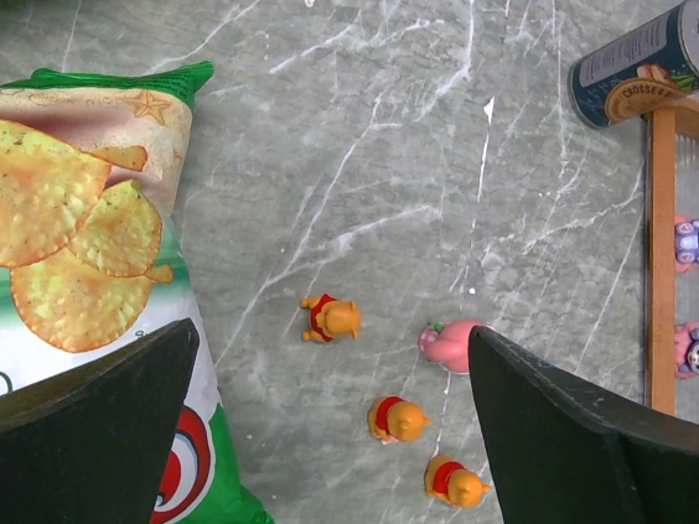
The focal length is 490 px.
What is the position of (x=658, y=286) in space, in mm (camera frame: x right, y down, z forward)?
(305, 24, 473)

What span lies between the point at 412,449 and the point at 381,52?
30.9 cm

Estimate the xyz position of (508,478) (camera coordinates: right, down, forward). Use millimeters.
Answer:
(36, 50, 109)

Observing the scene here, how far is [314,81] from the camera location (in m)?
0.36

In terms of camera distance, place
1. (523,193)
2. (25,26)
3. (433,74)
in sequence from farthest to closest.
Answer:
(523,193) > (433,74) > (25,26)

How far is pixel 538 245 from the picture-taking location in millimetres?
438

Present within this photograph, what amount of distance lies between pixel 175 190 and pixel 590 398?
22.5 cm

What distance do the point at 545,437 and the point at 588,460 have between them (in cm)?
1.6

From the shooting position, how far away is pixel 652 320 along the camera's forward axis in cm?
47.0

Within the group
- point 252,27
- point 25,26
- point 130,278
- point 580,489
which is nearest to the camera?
point 580,489

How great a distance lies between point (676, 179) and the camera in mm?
533

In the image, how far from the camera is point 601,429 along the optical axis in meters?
0.07

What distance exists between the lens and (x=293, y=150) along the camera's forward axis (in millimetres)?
346

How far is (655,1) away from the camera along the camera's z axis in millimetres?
549

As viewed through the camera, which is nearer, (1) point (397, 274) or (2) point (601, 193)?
(1) point (397, 274)

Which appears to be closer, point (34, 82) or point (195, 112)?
point (34, 82)

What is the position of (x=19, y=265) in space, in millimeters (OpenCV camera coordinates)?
(-135, 1, 196)

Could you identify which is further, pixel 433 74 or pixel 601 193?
pixel 601 193

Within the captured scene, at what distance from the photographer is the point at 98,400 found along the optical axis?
9.3 centimetres

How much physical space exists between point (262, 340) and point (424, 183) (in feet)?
0.58

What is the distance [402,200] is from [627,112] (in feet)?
0.80

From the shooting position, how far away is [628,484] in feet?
0.20

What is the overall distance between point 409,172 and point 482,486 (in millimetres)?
237
